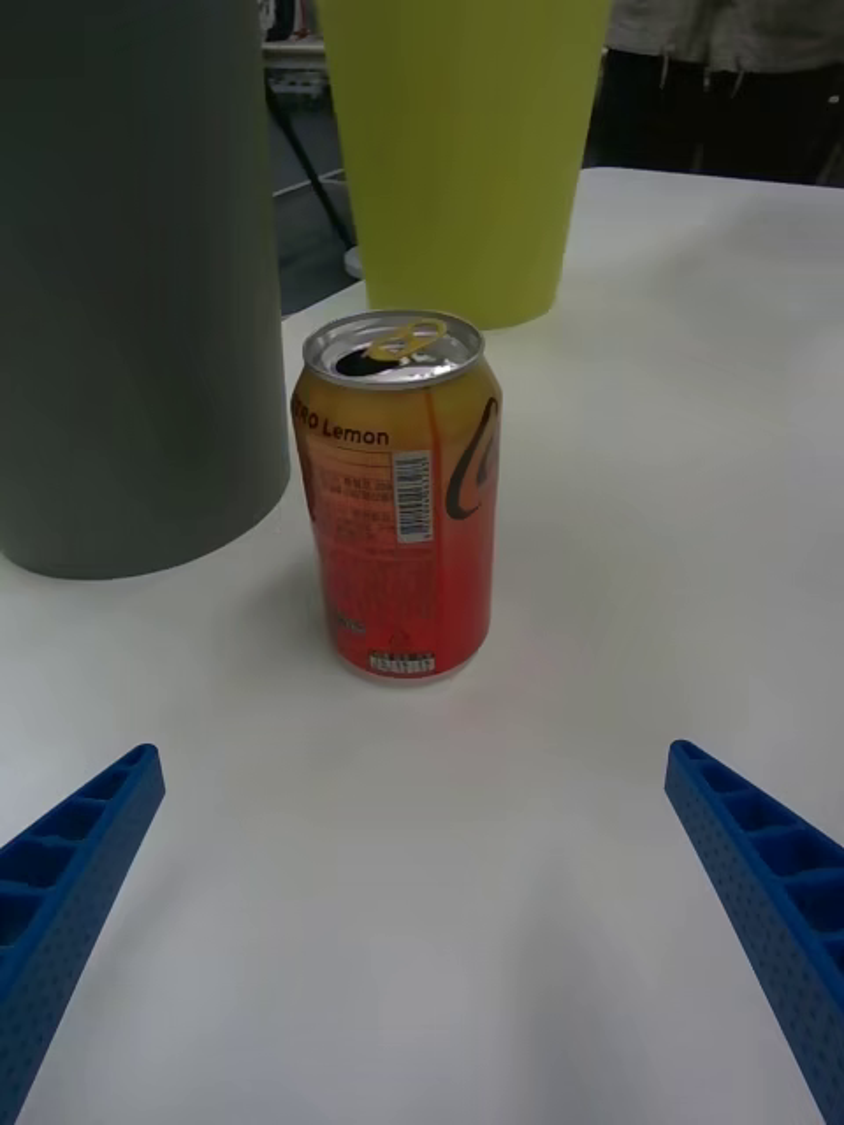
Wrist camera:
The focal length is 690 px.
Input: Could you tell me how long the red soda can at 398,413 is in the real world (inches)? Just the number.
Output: 5
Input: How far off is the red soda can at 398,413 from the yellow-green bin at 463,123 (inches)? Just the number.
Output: 13
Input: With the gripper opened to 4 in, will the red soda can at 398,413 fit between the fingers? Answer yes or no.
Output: yes
